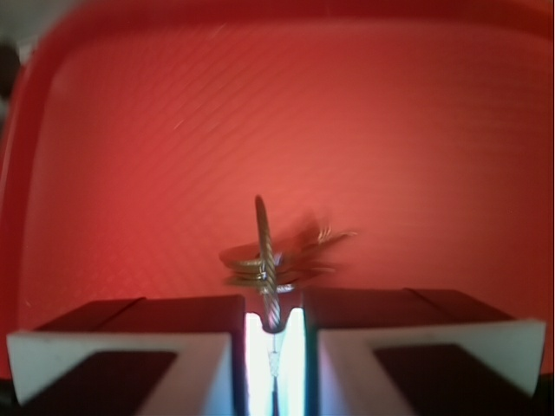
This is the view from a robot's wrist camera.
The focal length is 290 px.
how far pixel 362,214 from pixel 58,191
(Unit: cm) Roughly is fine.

Roughly 17 centimeters.

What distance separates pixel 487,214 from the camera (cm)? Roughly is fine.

Roughly 12 centimeters.

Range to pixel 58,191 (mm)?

Roughly 160 millimeters.

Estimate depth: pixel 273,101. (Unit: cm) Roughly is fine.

Roughly 14 centimeters.

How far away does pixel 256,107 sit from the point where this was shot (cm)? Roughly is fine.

Roughly 15 centimeters.

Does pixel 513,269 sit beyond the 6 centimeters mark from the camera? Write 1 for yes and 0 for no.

1

